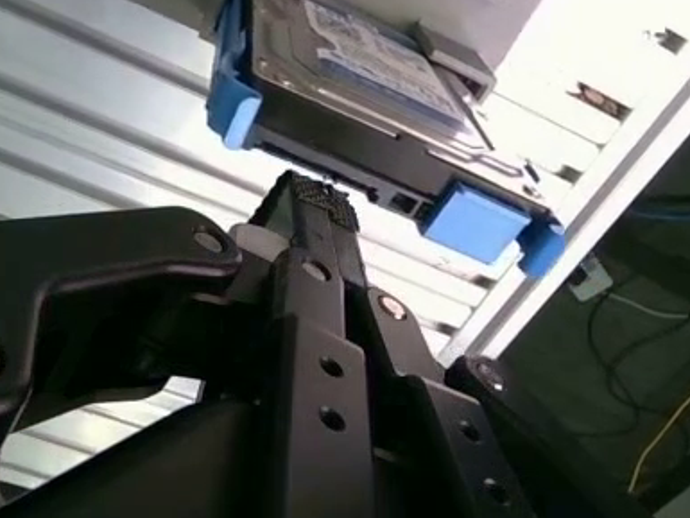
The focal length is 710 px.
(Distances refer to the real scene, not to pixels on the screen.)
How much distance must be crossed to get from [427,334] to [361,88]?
0.841ft

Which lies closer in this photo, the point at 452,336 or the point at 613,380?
the point at 452,336

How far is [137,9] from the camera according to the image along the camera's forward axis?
1.066ft

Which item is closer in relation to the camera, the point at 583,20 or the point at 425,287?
the point at 583,20

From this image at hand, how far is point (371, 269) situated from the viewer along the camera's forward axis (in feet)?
1.396

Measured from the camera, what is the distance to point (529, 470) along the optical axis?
0.108 metres

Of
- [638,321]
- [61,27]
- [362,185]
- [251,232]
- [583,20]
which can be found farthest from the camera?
[638,321]

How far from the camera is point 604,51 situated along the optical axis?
0.366m

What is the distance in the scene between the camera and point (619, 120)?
0.389 metres

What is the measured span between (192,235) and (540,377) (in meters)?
1.607

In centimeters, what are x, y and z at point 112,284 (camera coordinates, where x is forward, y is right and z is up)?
(9.1, -3.1, -0.3)

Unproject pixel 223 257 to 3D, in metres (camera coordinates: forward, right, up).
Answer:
(0.107, -0.019, 0.000)

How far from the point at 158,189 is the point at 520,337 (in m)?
1.286

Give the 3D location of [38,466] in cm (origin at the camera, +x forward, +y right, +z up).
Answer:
(48.9, -22.0, -15.0)

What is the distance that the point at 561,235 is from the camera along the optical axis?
8.72 inches

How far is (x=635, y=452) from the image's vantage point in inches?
69.90

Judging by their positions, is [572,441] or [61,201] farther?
[61,201]

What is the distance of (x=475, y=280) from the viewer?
439 mm

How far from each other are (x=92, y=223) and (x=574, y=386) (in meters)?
1.663

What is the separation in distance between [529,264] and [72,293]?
0.167 m

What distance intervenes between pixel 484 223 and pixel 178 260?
0.138 metres

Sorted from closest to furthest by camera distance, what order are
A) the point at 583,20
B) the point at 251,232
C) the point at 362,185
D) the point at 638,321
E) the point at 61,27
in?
the point at 251,232, the point at 362,185, the point at 61,27, the point at 583,20, the point at 638,321

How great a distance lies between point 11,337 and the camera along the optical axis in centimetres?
7.1
